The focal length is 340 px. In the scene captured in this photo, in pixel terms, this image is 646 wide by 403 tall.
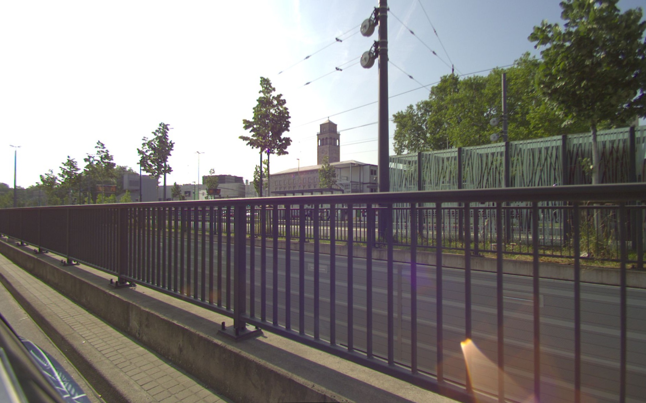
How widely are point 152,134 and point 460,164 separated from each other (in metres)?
17.0

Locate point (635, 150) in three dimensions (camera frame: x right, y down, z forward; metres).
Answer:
(6.68, -1.03, 7.08)

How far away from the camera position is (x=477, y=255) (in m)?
6.72

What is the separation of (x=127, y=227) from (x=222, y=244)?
29.0 feet

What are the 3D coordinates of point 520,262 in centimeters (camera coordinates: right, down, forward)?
(376, 112, 623)

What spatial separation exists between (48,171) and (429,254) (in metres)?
47.4

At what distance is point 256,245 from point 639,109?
9965mm

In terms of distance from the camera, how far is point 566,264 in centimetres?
575

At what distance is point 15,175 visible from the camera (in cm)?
6825

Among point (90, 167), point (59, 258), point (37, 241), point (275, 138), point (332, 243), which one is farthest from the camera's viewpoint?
point (90, 167)

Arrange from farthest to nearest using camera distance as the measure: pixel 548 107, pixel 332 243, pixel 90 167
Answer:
pixel 90 167, pixel 332 243, pixel 548 107

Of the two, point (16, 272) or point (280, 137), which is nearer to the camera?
point (16, 272)

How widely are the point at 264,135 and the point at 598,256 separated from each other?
10.3 meters

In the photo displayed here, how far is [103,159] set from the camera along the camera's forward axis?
25993 millimetres

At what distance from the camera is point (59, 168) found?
33.0 metres

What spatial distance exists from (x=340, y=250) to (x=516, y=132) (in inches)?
1156

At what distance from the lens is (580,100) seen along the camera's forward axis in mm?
6554

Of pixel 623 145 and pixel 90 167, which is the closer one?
pixel 623 145

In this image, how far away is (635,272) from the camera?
5175mm

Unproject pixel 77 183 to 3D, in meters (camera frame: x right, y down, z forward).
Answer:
(-23.90, -1.59, 33.43)

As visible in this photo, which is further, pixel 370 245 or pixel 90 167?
pixel 90 167

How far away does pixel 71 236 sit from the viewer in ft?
18.2

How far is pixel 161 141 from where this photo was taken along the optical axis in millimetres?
19378
